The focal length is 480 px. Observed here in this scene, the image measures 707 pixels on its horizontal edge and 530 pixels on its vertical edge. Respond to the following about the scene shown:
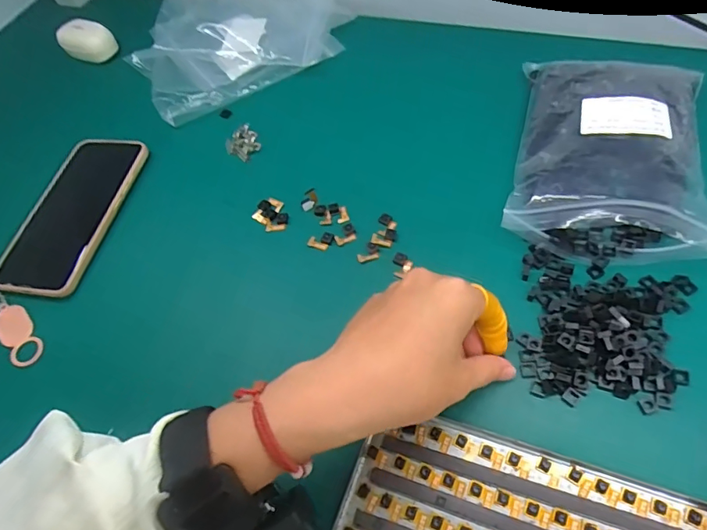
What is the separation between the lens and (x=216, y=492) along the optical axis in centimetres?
21.8

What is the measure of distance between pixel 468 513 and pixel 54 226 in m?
0.421

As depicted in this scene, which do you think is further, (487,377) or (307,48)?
(307,48)

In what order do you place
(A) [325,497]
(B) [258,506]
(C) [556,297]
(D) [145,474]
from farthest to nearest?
(C) [556,297] → (A) [325,497] → (B) [258,506] → (D) [145,474]

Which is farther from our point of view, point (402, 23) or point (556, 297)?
point (402, 23)

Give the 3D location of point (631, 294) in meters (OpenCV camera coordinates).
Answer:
(0.186, 0.020, 0.314)

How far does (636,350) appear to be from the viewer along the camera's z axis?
0.292 metres

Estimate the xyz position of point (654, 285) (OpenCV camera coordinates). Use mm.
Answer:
(201, 14, 314)

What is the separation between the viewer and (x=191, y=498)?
216 mm

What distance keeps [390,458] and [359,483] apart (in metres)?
0.023

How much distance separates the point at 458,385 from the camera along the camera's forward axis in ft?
0.846

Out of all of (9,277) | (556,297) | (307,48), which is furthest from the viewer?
(307,48)

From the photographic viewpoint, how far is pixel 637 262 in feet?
1.045

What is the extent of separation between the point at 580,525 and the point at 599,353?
3.87 inches

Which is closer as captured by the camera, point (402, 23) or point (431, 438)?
point (431, 438)

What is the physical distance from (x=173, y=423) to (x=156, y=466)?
0.023m

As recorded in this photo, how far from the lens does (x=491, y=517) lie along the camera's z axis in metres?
0.264

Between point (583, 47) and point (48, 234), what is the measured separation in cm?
56.0

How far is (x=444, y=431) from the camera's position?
0.293 meters

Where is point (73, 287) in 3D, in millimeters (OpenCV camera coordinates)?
(-223, 18, 400)

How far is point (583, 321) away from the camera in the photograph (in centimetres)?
30.6

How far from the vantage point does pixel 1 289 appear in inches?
16.02

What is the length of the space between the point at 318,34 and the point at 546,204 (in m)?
0.314
